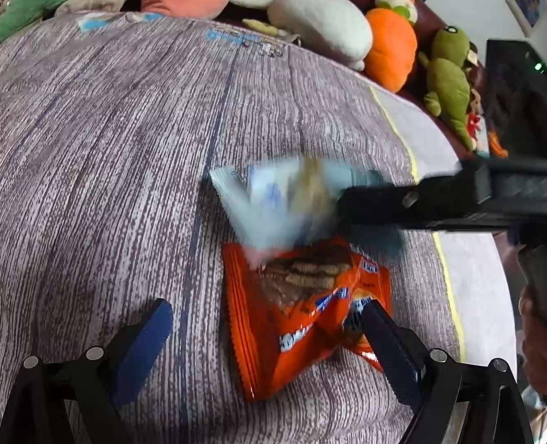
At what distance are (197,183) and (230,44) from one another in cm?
25.7

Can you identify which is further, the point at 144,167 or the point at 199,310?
the point at 144,167

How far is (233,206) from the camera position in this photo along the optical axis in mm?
127

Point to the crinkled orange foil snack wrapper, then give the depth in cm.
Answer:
(297, 318), 9.7 cm

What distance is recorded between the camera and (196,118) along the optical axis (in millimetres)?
185

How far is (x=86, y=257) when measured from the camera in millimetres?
104

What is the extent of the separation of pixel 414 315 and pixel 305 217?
13.2 cm

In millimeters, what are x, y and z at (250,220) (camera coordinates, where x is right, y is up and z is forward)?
(-11, 1, 123)

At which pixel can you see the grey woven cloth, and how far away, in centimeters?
[88,152], 13.3 centimeters

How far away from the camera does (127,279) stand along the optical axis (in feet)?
0.35

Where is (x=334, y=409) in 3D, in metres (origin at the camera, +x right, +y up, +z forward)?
(0.034, -0.101, 0.107)

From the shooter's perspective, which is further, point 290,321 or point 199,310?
point 199,310

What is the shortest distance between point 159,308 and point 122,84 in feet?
0.68

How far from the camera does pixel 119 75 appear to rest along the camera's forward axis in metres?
0.18

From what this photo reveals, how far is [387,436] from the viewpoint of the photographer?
0.358 feet

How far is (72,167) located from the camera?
0.12m

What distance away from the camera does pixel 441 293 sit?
0.658 feet

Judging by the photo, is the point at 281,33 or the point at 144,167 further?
the point at 281,33

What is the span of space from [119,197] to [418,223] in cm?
15.8
